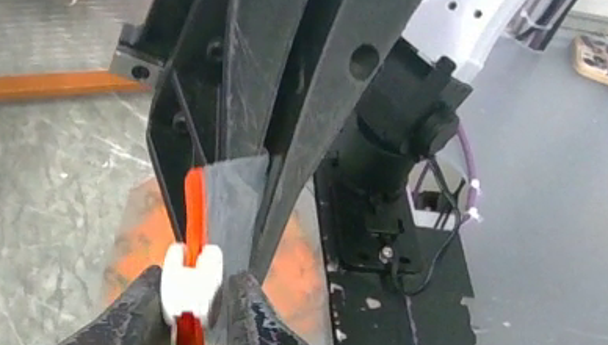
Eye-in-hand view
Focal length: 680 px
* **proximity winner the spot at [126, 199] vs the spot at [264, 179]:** The spot at [264, 179].
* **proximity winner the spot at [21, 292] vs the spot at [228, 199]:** The spot at [228, 199].
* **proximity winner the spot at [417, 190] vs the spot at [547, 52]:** The spot at [417, 190].
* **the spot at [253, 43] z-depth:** 16.7 cm.
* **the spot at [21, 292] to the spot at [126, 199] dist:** 11.3 cm.
